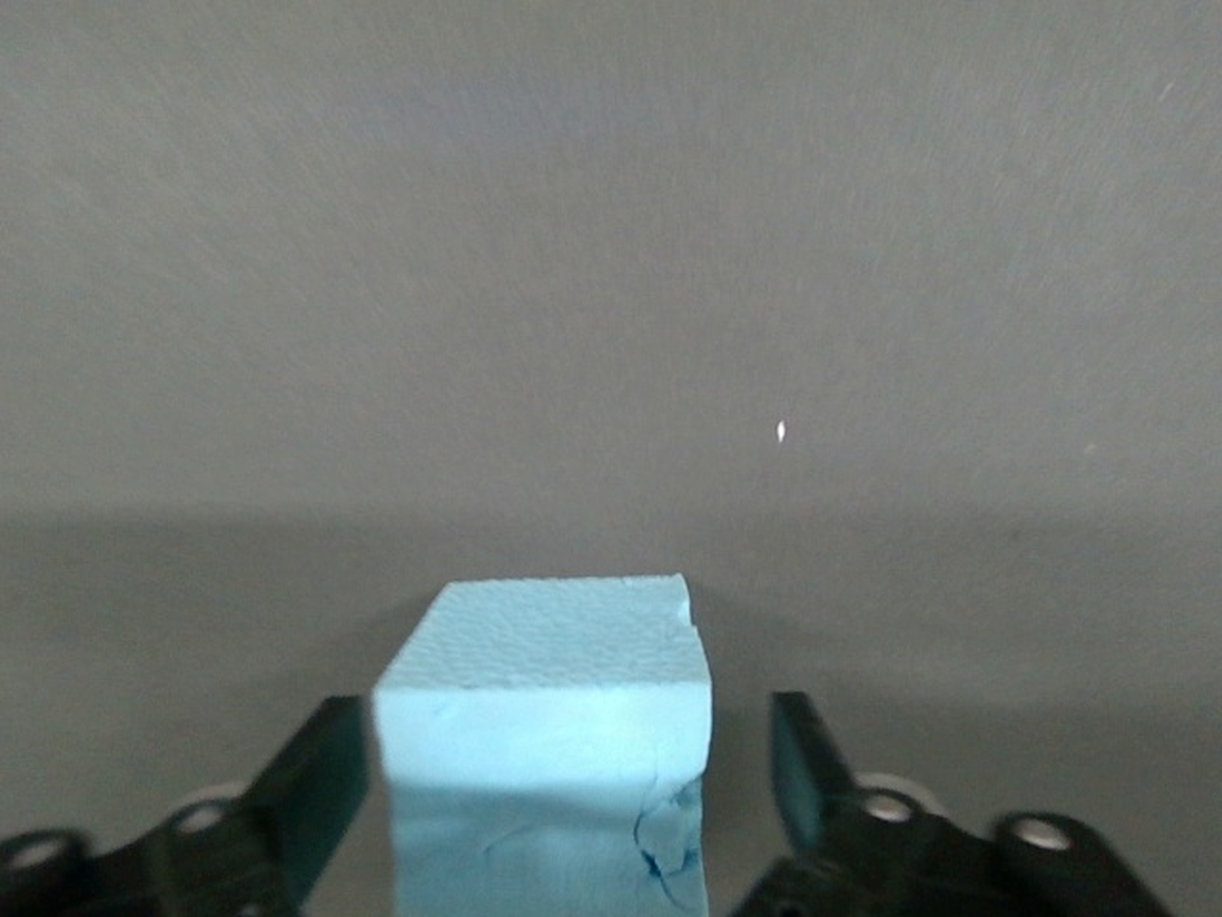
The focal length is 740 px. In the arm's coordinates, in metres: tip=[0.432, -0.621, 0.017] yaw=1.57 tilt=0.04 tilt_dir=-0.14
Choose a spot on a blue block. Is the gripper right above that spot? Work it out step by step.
Blue block: at (545, 747)
Spot straight below the gripper: (570, 746)
Offset right in the image ≈ -0.002 m
Offset up in the image ≈ 0.016 m
Image right, in the arm's axes = (cos(yaw), sin(yaw)) = (cos(1.57), sin(1.57)) = (0.001, 1.000)
Image up, in the arm's axes = (-sin(yaw), cos(yaw)) = (-1.000, 0.001)
Move = offset right × image right + offset up × image up = -0.002 × (0.001, 1.000) + 0.016 × (-1.000, 0.001) = (-0.016, -0.002) m
Goal = tip + move = (0.432, -0.621) + (-0.016, -0.002) = (0.416, -0.623) m
Length of the move = √((-0.016)² + (-0.002)²) = 0.016 m
Lined up (within 0.02 m)? 0.016 < 0.02, so yes
